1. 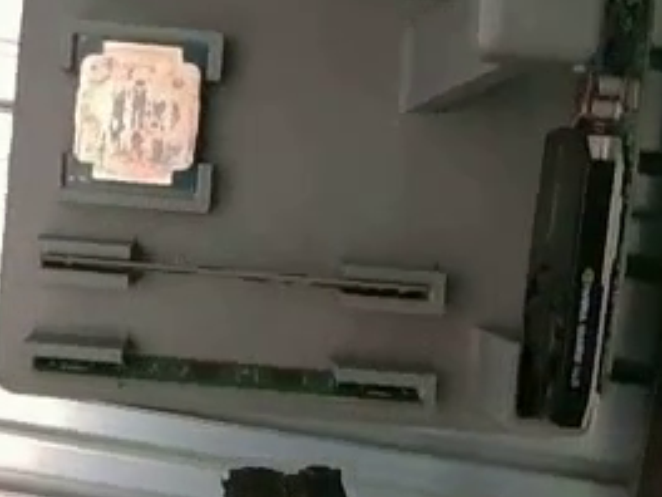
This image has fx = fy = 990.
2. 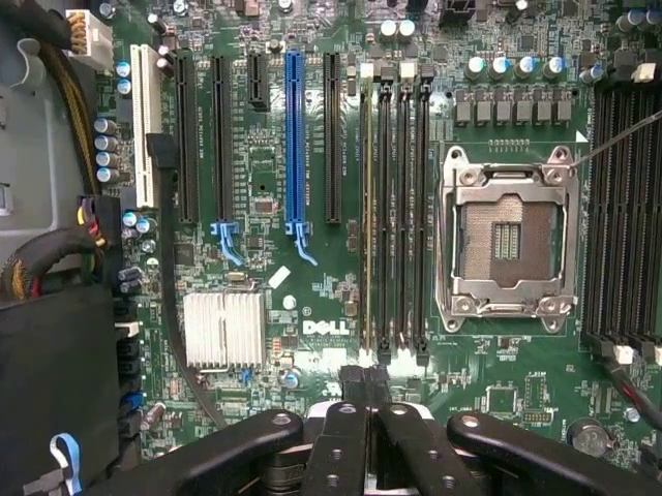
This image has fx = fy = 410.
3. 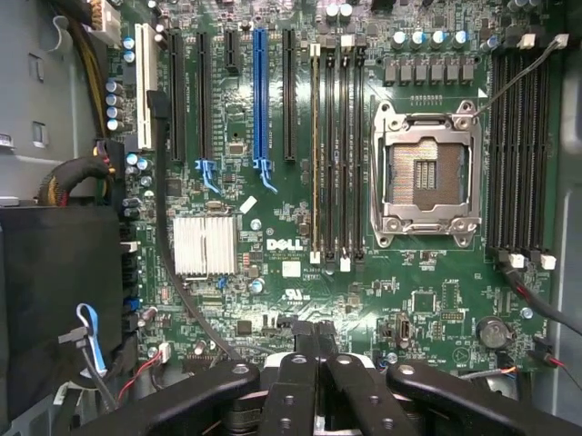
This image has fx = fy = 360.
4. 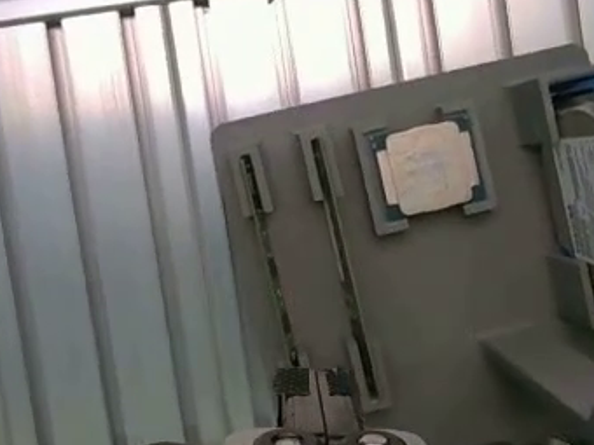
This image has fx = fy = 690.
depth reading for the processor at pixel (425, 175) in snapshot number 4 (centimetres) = 34.9
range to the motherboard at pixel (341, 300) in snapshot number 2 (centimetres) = 23.6
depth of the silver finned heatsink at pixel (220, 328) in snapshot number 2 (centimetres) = 23.4
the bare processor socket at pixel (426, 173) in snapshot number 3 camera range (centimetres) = 25.3
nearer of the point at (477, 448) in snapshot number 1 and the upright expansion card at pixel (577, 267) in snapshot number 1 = upright expansion card at pixel (577, 267) in snapshot number 1
